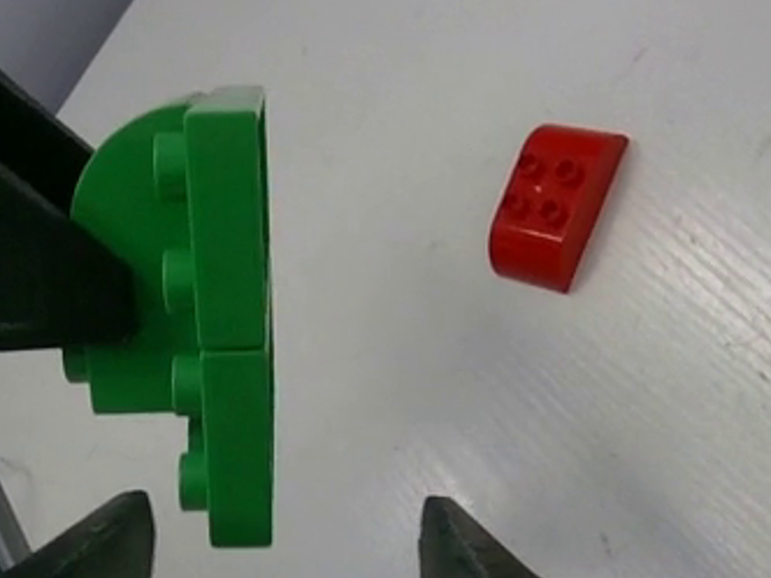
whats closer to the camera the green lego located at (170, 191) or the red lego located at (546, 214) Closer: the green lego
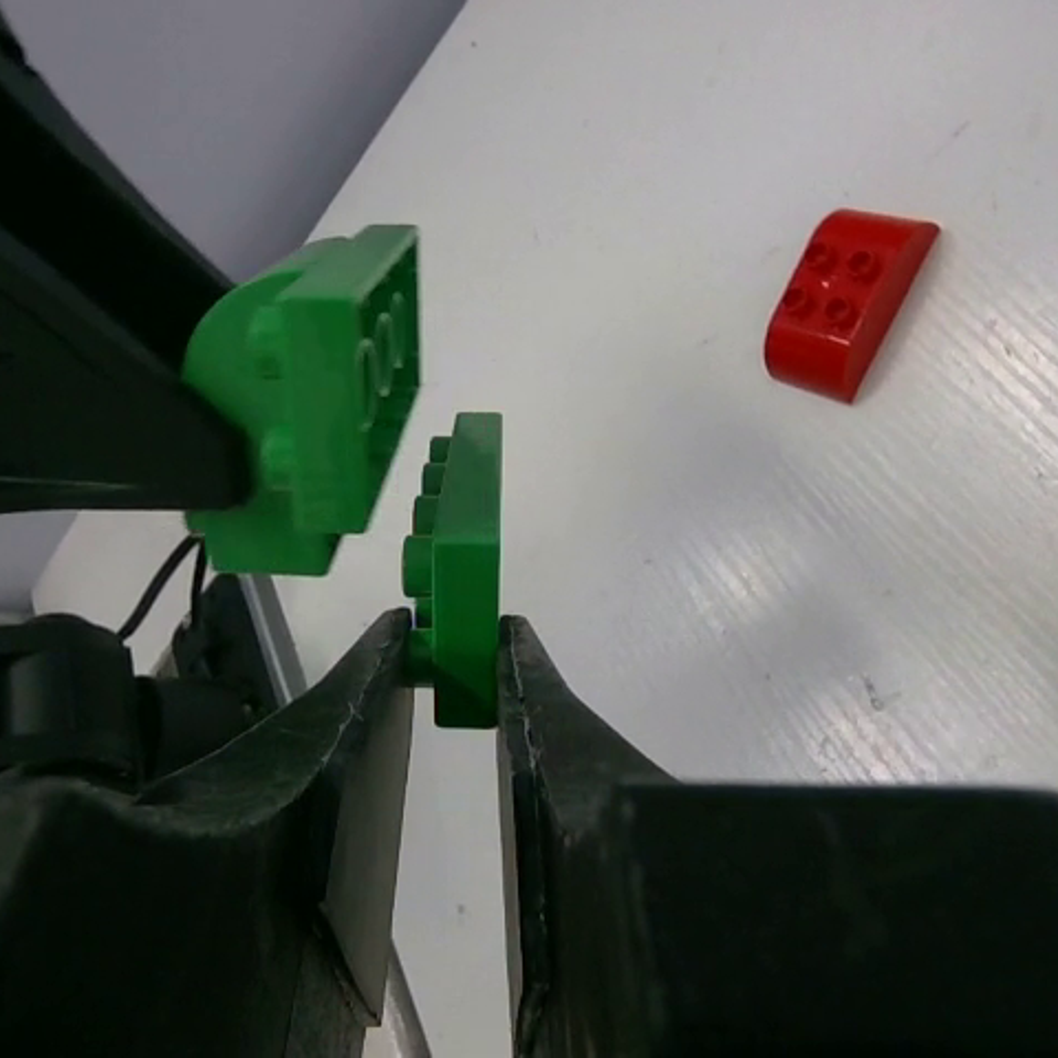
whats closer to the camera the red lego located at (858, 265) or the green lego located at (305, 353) Closer: the green lego
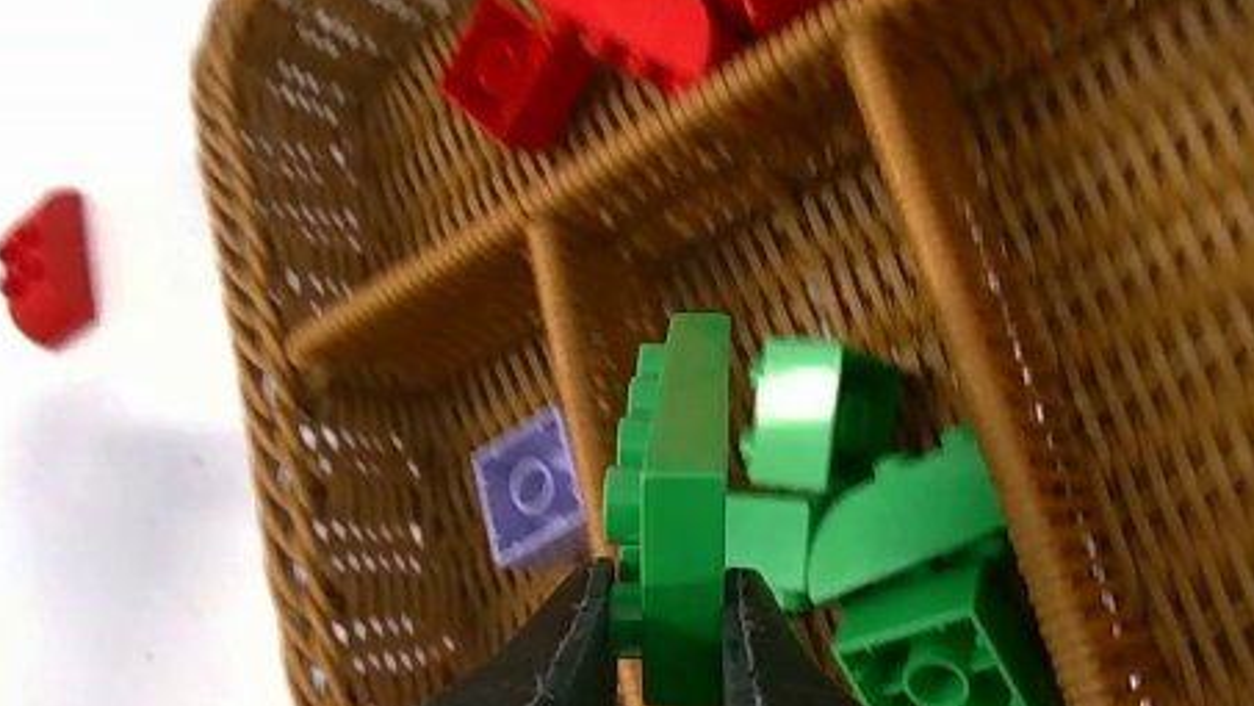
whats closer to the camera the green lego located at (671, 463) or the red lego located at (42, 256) Closer: the green lego
